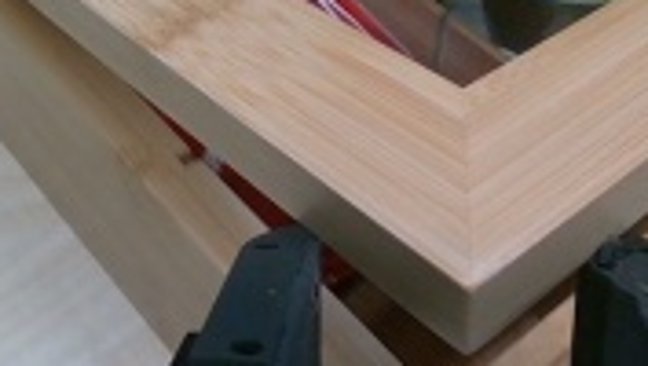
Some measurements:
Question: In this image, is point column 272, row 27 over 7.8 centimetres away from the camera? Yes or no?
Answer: yes

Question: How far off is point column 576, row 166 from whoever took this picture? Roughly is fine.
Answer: 9 centimetres

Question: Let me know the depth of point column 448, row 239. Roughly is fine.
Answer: 8 centimetres

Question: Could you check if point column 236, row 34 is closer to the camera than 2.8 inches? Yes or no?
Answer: no

